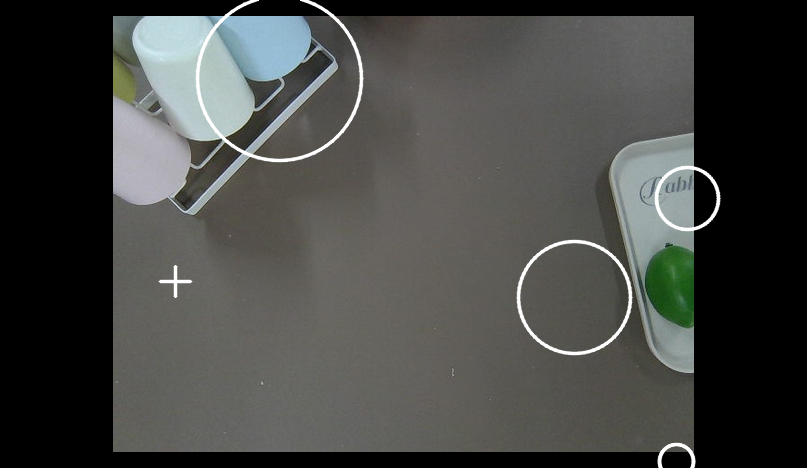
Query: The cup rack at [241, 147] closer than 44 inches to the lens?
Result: yes
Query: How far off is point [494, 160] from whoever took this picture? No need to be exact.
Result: around 17 inches
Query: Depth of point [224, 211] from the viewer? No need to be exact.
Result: around 17 inches
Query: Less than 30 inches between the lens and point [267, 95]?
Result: yes
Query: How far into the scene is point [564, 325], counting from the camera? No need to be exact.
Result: around 16 inches
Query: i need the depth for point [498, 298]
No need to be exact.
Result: around 16 inches
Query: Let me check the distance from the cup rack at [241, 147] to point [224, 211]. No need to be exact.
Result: around 3 inches
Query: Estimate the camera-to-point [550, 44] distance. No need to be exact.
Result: around 18 inches
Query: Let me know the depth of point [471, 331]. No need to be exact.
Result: around 16 inches
